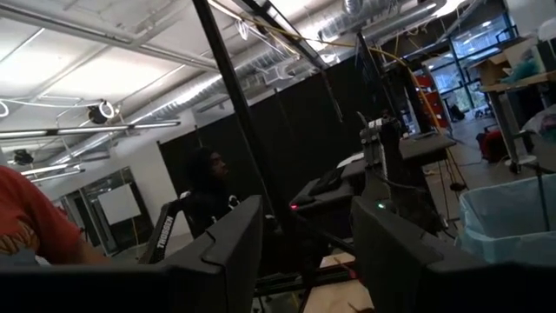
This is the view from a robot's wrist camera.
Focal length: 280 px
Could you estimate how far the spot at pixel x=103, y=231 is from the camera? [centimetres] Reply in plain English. The spot at pixel x=103, y=231 appears at a camera distance of 493.8 cm.
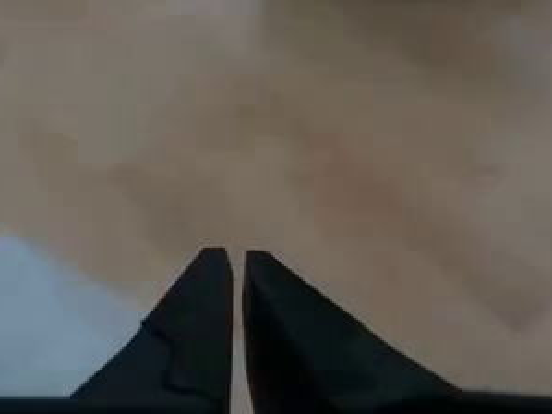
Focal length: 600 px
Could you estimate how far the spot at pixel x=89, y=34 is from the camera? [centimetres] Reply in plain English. The spot at pixel x=89, y=34 appears at a camera distance of 36.7 cm.
